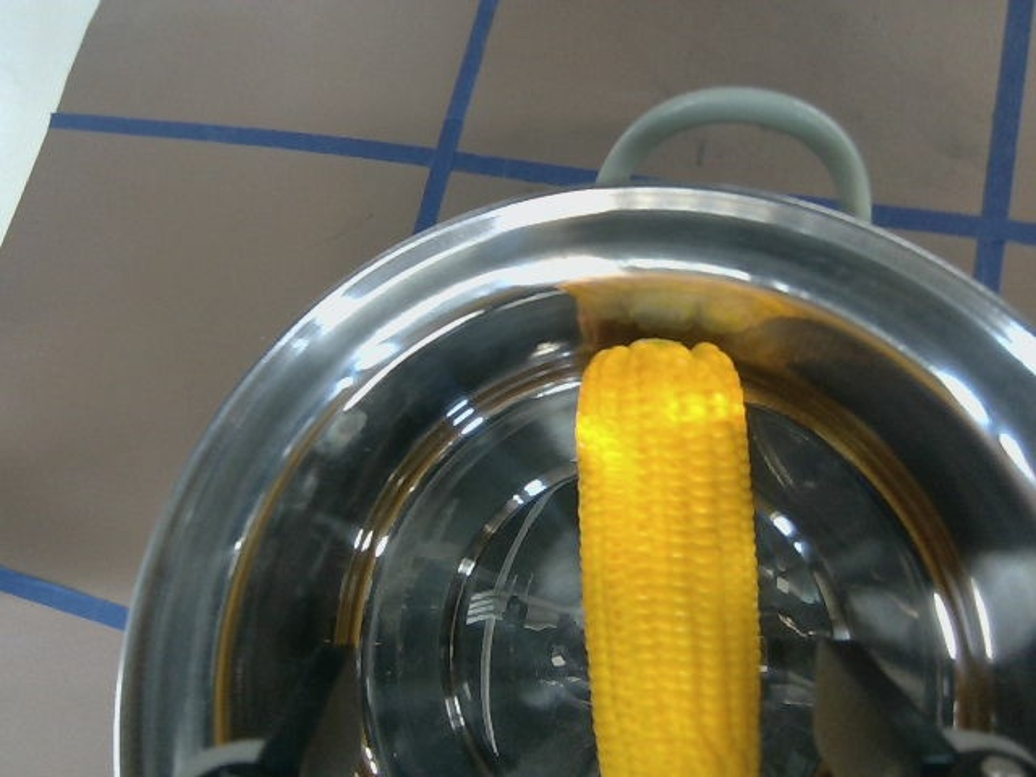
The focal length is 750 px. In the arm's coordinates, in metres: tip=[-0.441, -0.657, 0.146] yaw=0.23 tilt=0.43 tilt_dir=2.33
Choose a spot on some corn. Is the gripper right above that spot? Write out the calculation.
Corn: at (667, 534)
Where the gripper would land: (607, 644)
Gap right in the picture ≈ 0.018 m
Gap up in the picture ≈ 0.029 m
Picture right, in the arm's axes = (cos(yaw), sin(yaw)) = (cos(0.23), sin(0.23)) = (0.974, 0.228)
Picture up, in the arm's axes = (-sin(yaw), cos(yaw)) = (-0.228, 0.974)
Move = gap right × picture right + gap up × picture up = 0.018 × (0.974, 0.228) + 0.029 × (-0.228, 0.974) = (0.011, 0.032) m
Goal = tip + move = (-0.441, -0.657) + (0.011, 0.032) = (-0.430, -0.625) m
Distance to move = √(0.011² + 0.032²) = 0.034 m
Lined up (within 0.02 m)? 0.034 ≥ 0.02, so no
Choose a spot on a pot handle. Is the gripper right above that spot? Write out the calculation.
Pot handle: at (779, 112)
Where the gripper would land: (607, 644)
Gap right in the picture ≈ 0.054 m
Gap up in the picture ≈ 0.134 m
Picture right, in the arm's axes = (cos(yaw), sin(yaw)) = (cos(0.23), sin(0.23)) = (0.974, 0.228)
Picture up, in the arm's axes = (-sin(yaw), cos(yaw)) = (-0.228, 0.974)
Move = gap right × picture right + gap up × picture up = 0.054 × (0.974, 0.228) + 0.134 × (-0.228, 0.974) = (0.022, 0.143) m
Goal = tip + move = (-0.441, -0.657) + (0.022, 0.143) = (-0.419, -0.514) m
Distance to move = √(0.022² + 0.143²) = 0.145 m
Lined up (within 0.02 m)? 0.145 ≥ 0.02, so no
